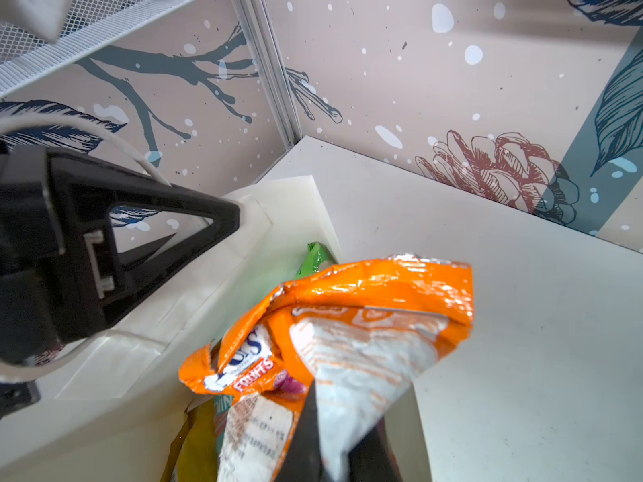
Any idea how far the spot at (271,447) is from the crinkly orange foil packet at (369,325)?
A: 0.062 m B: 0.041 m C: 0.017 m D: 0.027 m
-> A: 0.062 m
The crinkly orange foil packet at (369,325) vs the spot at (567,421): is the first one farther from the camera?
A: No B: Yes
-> A: No
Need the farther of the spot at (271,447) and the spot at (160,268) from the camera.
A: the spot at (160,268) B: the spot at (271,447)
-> A: the spot at (160,268)
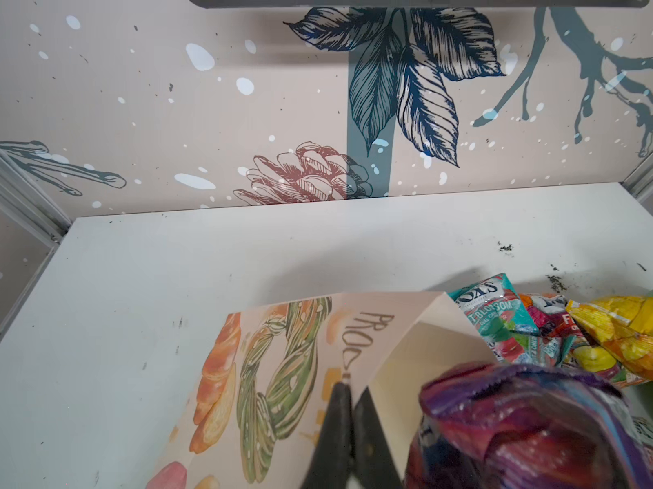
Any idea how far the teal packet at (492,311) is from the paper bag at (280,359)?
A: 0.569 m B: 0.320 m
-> B: 0.320 m
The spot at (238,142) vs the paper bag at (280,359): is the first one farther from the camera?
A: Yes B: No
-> A: Yes
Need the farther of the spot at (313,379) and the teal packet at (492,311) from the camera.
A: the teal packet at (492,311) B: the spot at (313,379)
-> A: the teal packet at (492,311)
